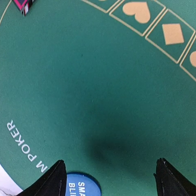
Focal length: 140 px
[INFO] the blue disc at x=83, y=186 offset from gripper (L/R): 3 cm to the left
